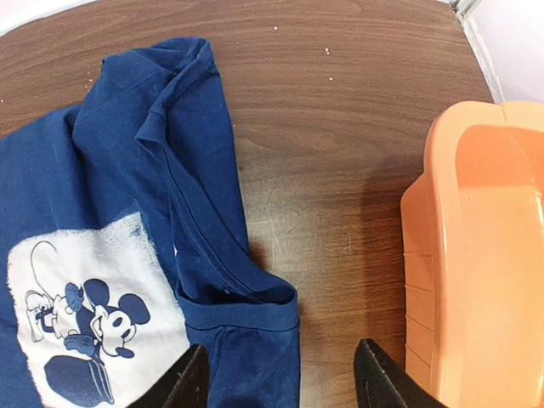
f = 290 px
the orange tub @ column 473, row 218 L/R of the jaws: right
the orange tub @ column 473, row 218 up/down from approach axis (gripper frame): down 22 mm
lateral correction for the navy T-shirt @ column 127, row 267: left
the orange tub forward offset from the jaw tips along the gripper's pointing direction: 146 mm
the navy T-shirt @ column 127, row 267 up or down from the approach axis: down
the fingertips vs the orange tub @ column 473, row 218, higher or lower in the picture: lower
